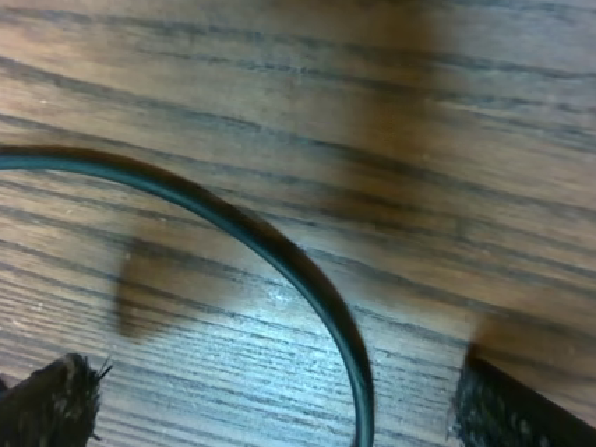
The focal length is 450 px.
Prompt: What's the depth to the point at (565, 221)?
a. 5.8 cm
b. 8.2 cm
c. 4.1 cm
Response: b

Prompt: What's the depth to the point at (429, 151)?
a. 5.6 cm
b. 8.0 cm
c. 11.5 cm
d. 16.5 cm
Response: b

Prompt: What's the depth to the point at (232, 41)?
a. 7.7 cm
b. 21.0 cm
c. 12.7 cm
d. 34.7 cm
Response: a

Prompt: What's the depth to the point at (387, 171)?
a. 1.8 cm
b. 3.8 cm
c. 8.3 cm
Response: c

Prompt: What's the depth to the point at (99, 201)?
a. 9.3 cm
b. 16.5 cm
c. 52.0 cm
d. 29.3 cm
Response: a

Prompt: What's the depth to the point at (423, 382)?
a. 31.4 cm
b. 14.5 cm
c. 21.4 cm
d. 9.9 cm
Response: d

